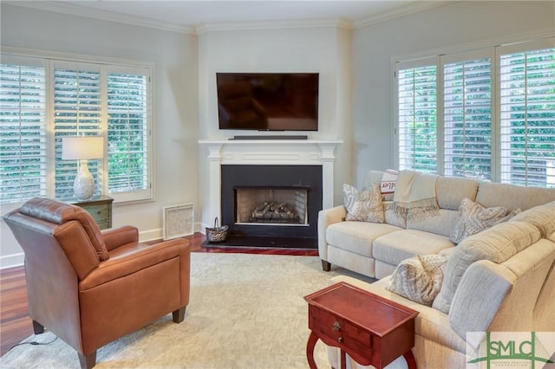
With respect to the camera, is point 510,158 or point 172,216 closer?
point 510,158

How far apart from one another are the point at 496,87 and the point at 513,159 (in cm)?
72

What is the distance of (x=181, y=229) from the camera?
5.42 m

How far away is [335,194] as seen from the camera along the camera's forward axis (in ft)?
16.5

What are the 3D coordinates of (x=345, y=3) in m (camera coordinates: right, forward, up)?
(0.77, 4.32, 2.04)

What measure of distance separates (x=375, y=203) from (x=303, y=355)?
197cm

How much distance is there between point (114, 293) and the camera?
2.36m

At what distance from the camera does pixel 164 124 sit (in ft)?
16.9

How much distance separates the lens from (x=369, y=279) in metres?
3.76

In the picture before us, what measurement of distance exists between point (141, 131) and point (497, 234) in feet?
14.2

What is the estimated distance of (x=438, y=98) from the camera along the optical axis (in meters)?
4.24

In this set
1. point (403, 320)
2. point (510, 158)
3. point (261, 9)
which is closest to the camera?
point (403, 320)

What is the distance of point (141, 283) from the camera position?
252cm

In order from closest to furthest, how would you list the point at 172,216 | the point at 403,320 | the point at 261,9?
the point at 403,320, the point at 261,9, the point at 172,216

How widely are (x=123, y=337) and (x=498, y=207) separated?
118 inches

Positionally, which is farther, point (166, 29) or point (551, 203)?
point (166, 29)

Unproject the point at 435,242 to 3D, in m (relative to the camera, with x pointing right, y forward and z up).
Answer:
(1.33, 3.21, -0.48)

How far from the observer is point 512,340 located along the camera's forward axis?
178 cm

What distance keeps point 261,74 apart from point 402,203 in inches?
95.5

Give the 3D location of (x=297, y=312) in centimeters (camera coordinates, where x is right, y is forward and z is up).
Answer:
(15, 303, -101)

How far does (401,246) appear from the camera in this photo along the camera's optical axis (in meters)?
3.21

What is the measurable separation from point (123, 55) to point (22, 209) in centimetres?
289
